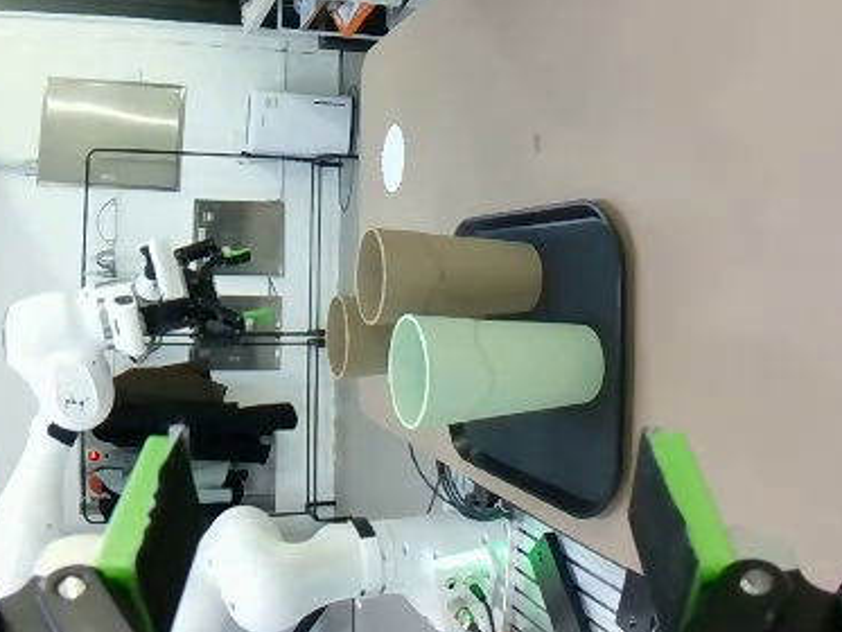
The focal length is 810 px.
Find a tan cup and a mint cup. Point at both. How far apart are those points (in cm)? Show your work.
Tan cup: pixel (407, 271), depth ≈ 68.1 cm
Mint cup: pixel (459, 369), depth ≈ 58.2 cm
Offset in the image plane ≈ 7.3 cm
Depth offset = 68.1 − 58.2 = 9.9 cm
Straight-line distance = √(offset in the image plane² + depth offset²) = √(7.3² + 9.9²) = 12.3 cm
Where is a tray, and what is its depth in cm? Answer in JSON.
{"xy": [563, 457], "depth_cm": 68.5}
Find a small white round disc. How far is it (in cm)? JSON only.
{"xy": [393, 152], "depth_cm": 116.1}
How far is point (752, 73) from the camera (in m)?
0.478
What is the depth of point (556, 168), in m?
0.721
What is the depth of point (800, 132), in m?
0.438
